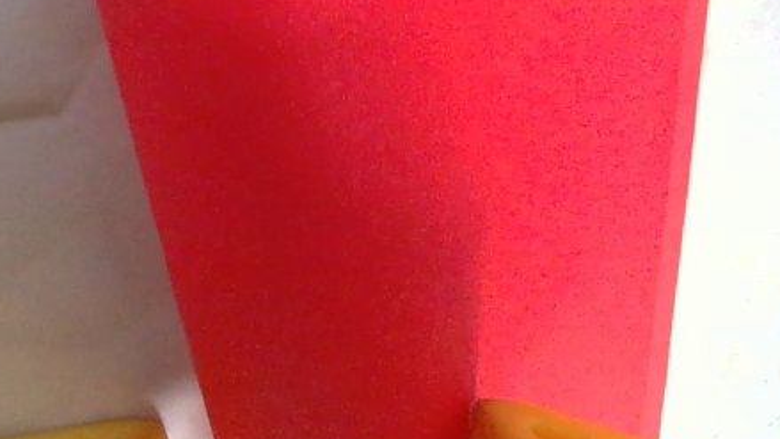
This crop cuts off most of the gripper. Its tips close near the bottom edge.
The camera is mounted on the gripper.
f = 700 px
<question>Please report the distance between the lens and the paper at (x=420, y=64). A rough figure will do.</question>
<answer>About 0.08 meters</answer>
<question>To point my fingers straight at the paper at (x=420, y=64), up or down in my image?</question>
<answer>Up</answer>
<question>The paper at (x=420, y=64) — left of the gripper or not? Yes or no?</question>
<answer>No</answer>
